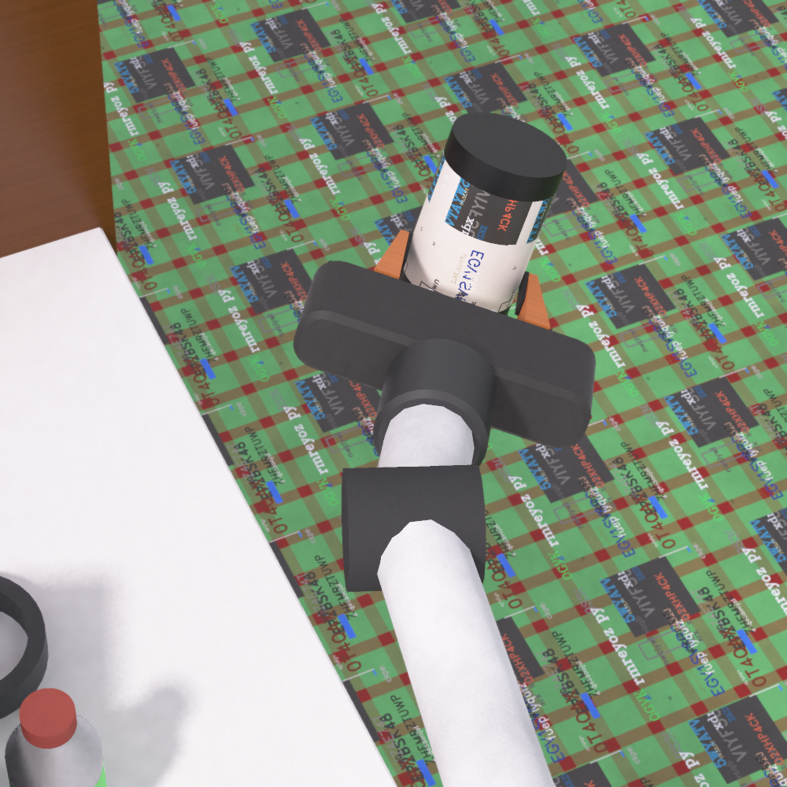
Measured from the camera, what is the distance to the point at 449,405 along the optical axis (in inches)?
40.83

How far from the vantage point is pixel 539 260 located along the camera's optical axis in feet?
9.152

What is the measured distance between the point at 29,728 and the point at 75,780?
0.046m

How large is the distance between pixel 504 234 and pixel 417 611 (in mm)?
292

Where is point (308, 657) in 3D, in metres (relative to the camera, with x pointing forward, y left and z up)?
(1.382, 0.053, -0.165)

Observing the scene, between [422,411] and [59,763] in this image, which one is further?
[59,763]

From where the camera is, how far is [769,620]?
247.3 centimetres

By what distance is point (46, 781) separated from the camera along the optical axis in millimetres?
1203

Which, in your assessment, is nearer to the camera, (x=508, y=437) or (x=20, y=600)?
(x=20, y=600)

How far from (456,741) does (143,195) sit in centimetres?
201.8

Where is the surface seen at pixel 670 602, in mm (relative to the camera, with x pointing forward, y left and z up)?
(2482, -311, -234)

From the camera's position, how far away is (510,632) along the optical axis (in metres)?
2.449

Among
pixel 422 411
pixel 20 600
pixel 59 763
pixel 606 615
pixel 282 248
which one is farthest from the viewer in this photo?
pixel 282 248

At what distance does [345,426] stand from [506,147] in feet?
4.824

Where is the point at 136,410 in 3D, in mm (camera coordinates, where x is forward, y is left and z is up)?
(1495, 173, -11)

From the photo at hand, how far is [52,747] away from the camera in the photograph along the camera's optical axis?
46.82 inches

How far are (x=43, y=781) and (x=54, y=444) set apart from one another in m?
0.326

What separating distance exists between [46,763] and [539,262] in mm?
1672

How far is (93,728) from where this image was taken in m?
1.230

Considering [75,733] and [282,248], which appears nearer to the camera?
[75,733]

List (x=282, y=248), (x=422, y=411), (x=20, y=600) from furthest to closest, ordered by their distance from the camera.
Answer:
(x=282, y=248) → (x=20, y=600) → (x=422, y=411)

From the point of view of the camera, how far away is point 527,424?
3.610 ft

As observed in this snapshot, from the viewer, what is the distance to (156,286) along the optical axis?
8.969 ft
